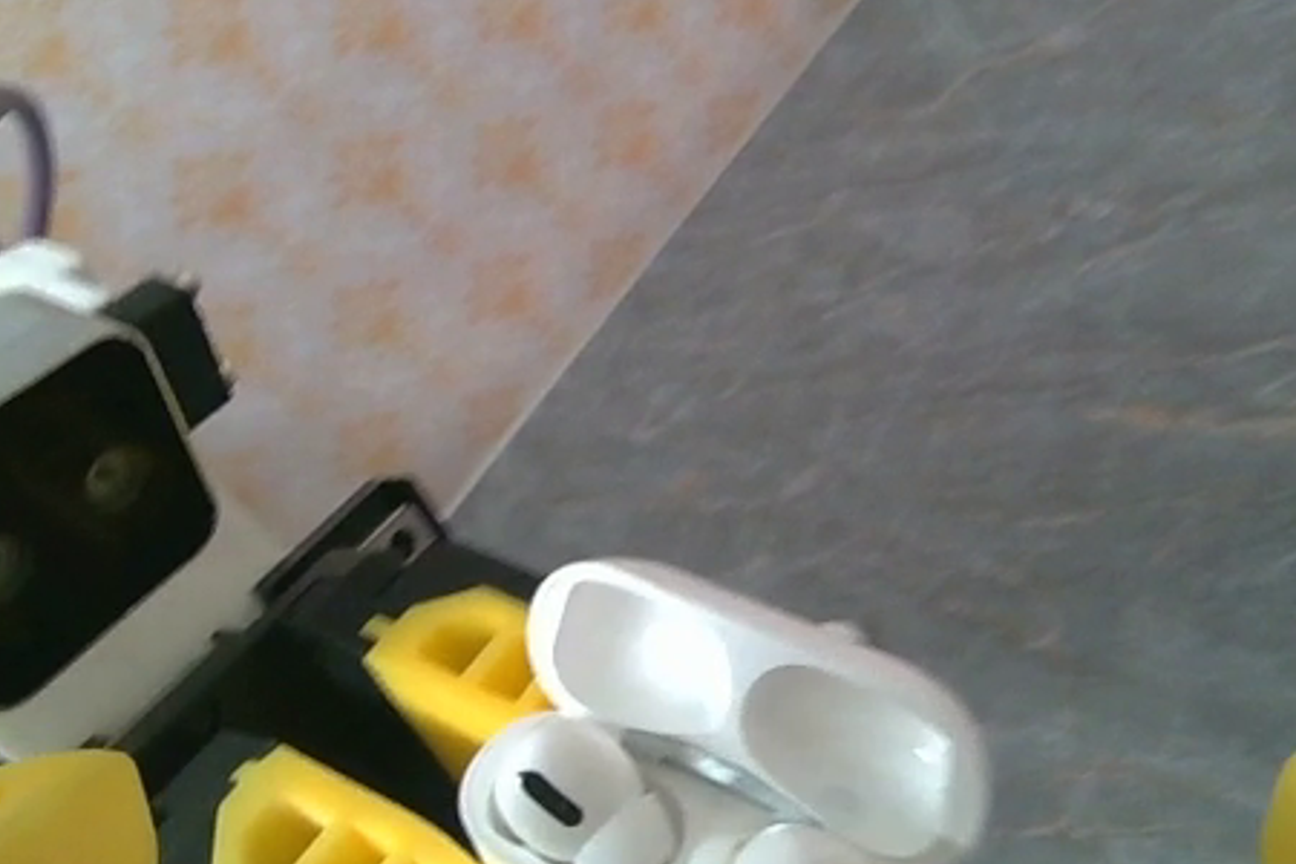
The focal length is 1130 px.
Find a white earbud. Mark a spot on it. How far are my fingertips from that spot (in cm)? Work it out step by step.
Where the fingertips would meet: pixel (707, 802), depth ≈ 9.3 cm
White earbud: pixel (571, 799), depth ≈ 12.7 cm
Forward = object depth - fingertip depth = 12.7 - 9.3 = 3.4 cm
Right of the fingertips ≈ -1.5 cm
Down from the fingertips ≈ 1.2 cm
Total distance = sqrt(forward^2 + right^2 + down^2) = sqrt(3.4^2 + (-1.5)^2 + 1.2^2) = 3.9 cm
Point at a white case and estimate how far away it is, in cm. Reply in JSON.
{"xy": [758, 718], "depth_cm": 12.8}
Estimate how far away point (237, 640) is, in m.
0.178
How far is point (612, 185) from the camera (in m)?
0.820
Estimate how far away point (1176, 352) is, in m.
0.460
